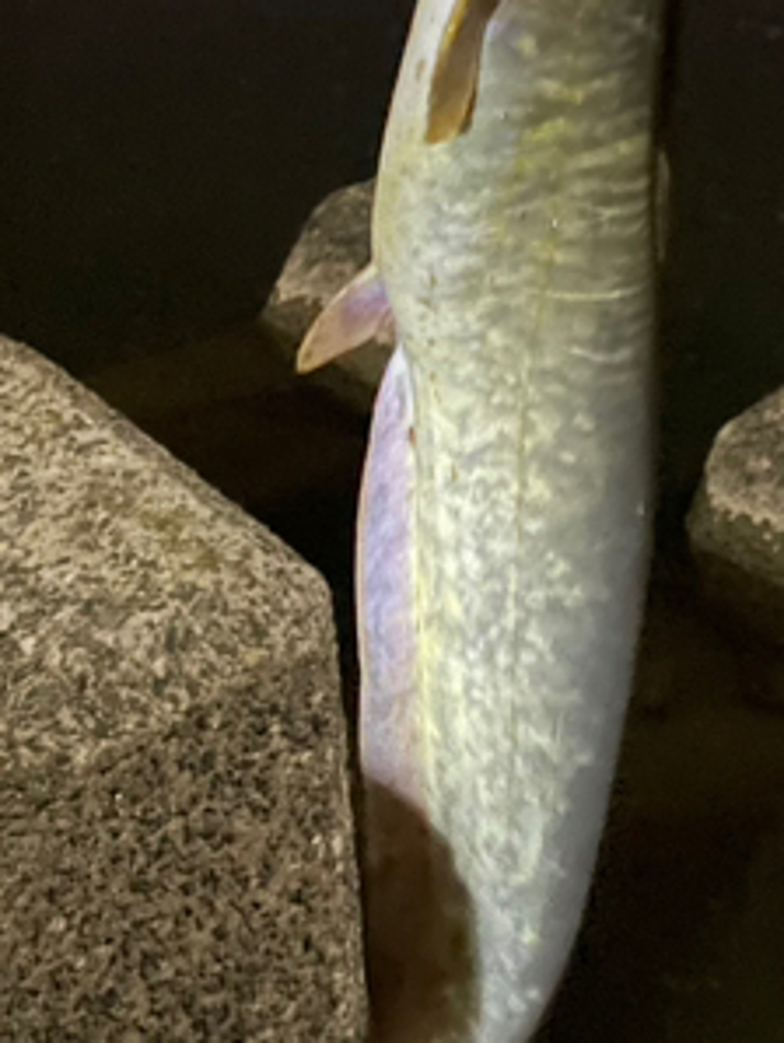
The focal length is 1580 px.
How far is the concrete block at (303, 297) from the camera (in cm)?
129.8
